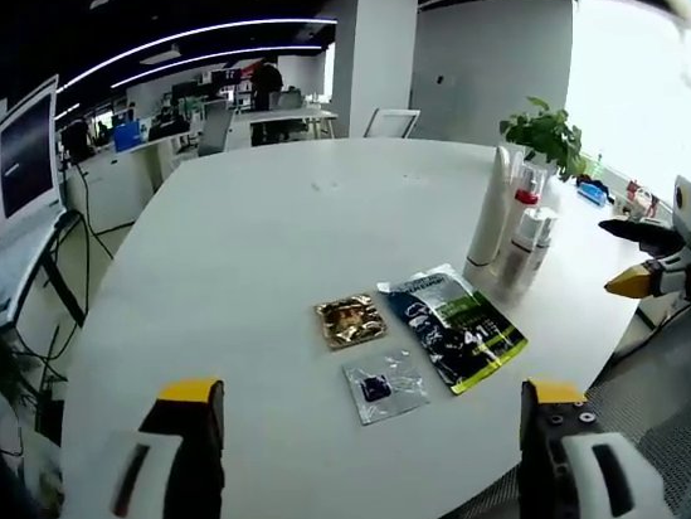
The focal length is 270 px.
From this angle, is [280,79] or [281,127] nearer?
[281,127]

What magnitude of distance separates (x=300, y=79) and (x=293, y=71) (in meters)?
0.265

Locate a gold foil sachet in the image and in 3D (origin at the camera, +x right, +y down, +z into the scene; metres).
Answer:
(350, 320), at (0.005, 0.065, 0.278)

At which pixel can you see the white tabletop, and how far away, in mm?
(248, 239), 406 mm

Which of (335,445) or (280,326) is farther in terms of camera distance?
(280,326)

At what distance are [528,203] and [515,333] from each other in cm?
15.8

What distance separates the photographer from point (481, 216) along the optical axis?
281 millimetres

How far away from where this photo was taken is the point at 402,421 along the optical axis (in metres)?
0.186

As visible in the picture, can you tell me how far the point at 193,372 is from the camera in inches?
8.45

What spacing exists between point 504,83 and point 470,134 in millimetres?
771

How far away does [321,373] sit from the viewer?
0.226 meters

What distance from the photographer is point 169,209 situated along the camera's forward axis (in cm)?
51.5

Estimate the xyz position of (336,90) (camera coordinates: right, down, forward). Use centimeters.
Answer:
(-13.9, -197.5, 265.1)

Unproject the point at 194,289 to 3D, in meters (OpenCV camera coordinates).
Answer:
(-0.201, 0.038, 0.310)

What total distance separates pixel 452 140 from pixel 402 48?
4.249 feet

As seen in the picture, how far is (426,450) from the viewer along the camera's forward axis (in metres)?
0.163

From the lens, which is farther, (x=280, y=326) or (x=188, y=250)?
(x=188, y=250)

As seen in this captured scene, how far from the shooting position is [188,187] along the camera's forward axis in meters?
0.630

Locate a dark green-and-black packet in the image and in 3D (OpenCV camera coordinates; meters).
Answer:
(455, 328), at (0.117, 0.074, 0.261)

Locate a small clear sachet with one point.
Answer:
(385, 384)

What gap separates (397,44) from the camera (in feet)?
7.122
